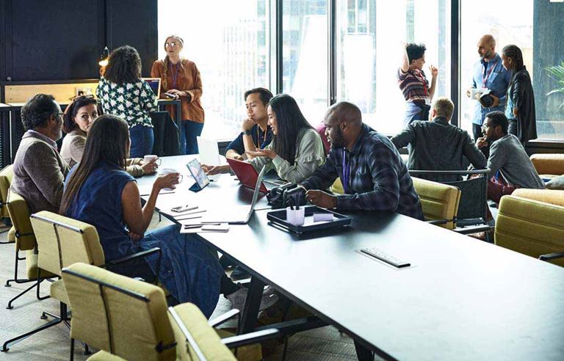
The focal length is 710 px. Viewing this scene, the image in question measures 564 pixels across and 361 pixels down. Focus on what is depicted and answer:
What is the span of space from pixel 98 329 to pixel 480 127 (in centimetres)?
666

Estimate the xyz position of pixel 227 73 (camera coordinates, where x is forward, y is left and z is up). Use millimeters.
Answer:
(9375, 723, 1412)

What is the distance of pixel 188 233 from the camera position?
11.0ft

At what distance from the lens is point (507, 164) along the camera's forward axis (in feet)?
18.6

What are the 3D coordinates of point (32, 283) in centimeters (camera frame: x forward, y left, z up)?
(493, 173, -72)

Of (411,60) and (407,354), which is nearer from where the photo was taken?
(407,354)

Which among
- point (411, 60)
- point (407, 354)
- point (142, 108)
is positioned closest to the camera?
point (407, 354)

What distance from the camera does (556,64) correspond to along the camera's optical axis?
852cm

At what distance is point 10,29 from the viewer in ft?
25.4

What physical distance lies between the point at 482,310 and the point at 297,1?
795cm

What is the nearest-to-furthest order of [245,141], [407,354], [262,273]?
[407,354], [262,273], [245,141]

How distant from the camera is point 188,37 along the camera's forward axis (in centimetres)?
902

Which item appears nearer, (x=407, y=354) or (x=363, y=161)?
(x=407, y=354)

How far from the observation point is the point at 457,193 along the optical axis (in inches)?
155

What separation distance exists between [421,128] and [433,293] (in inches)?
136

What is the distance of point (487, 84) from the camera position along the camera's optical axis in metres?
8.21

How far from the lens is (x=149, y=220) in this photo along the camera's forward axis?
3555mm

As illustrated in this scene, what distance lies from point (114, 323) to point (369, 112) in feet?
25.8

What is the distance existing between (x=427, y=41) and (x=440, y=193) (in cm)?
585

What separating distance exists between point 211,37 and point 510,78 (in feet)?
12.4

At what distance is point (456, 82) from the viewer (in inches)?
360

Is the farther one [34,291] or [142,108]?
[142,108]

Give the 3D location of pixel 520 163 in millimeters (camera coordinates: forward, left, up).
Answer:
(5629, -1890, 131)
